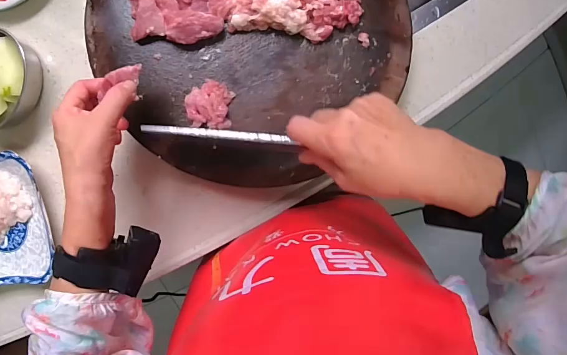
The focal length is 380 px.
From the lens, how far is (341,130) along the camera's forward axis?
10.98 inches

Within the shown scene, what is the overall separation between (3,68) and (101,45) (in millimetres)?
138

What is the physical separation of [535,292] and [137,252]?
1.166 feet

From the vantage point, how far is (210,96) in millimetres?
380

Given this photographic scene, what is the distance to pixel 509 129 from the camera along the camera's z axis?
152.8 centimetres

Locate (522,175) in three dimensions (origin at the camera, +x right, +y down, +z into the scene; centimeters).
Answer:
(19.0, 0.3, 25.7)

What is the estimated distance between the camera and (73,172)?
27.7 centimetres

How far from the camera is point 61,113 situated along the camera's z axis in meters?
0.291

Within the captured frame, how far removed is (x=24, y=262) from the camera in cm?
42.4

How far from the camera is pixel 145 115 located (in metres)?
0.391

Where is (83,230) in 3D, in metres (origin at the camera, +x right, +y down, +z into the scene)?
(-0.161, 0.046, 0.280)

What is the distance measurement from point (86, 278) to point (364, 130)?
24.9 cm

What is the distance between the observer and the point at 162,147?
0.400 metres

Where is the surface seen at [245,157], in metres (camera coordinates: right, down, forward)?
(-0.041, -0.021, 0.406)

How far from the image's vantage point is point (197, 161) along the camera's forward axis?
15.99 inches
